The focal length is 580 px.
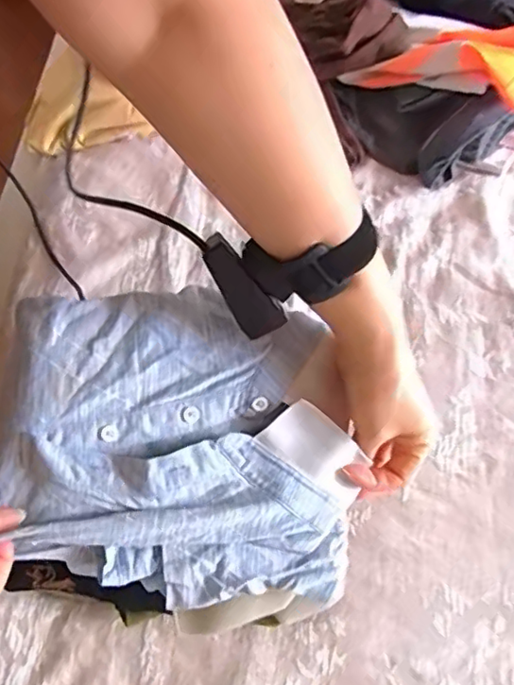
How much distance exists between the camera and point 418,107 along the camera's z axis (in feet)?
2.08

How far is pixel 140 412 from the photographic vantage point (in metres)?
0.38

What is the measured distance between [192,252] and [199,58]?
1.028 ft

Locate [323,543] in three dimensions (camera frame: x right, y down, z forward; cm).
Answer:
(4.5, 14.5, 41.8)

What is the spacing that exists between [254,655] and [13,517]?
23.1 cm

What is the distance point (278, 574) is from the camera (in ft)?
1.31

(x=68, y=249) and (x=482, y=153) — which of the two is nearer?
(x=68, y=249)

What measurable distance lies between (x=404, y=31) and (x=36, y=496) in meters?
0.56

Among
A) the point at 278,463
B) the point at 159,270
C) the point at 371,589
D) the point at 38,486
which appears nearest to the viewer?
the point at 38,486

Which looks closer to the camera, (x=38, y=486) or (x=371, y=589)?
(x=38, y=486)

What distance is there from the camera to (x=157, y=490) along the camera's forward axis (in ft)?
1.21

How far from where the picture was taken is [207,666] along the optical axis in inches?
17.85

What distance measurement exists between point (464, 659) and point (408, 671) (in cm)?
4.6

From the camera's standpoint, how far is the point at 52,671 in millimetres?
439

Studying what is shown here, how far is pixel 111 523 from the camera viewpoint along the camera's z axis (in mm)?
361

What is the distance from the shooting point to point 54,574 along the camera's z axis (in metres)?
0.42

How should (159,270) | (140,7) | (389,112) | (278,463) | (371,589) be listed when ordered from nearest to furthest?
(140,7) < (278,463) < (371,589) < (159,270) < (389,112)

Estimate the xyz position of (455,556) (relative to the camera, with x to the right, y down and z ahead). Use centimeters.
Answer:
(16.3, 18.2, 50.5)

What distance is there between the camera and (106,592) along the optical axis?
43.2cm

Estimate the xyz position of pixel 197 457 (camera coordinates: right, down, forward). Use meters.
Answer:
(-0.041, 0.078, 0.381)

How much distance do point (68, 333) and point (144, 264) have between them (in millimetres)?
207

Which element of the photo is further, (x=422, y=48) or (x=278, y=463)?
(x=422, y=48)

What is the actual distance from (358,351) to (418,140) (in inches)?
13.77
